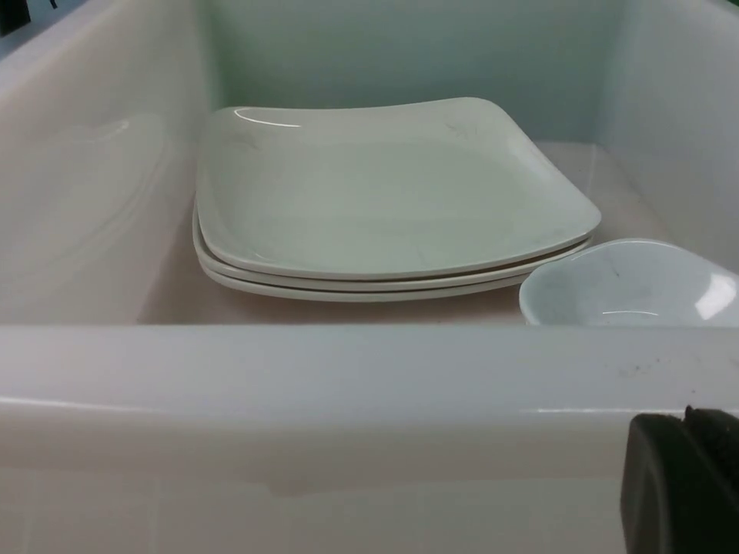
camera distance: the point at <586, 171> less than the point at <9, 109>?
no
Between the point at <462, 226> and the point at <540, 55>, which is further from where the shot was taken?
the point at <540, 55>
How far apart are the point at <339, 106> and the point at <9, 109> in real space, point to point? (in metres)
approx. 0.351 m
what depth is the point at <339, 106> at
(in metres)
approx. 0.597 m
